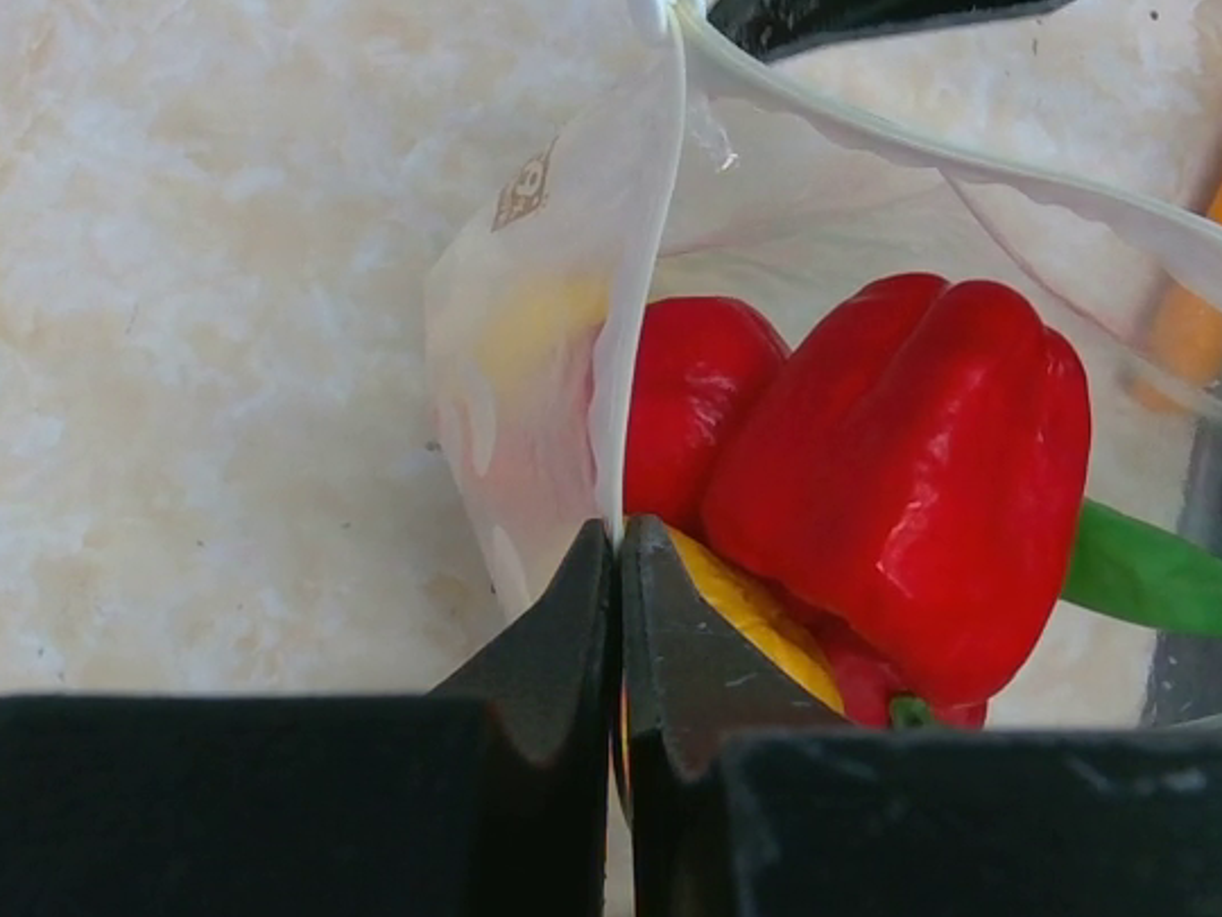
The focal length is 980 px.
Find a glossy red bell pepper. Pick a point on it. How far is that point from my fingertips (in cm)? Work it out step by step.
Where the fingertips would meet: at (624, 539), depth ≈ 14.9 cm
Glossy red bell pepper: at (892, 496), depth ≈ 19.4 cm
Forward = object depth - fingertip depth = 19.4 - 14.9 = 4.5 cm
Right of the fingertips ≈ 5.3 cm
Down from the fingertips ≈ -0.2 cm
Total distance = √(forward² + right² + down²) = √(4.5² + 5.3² + (-0.2)²) = 7.0 cm
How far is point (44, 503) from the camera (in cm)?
36.4
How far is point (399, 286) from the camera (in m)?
0.397
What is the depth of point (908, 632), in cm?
19.3
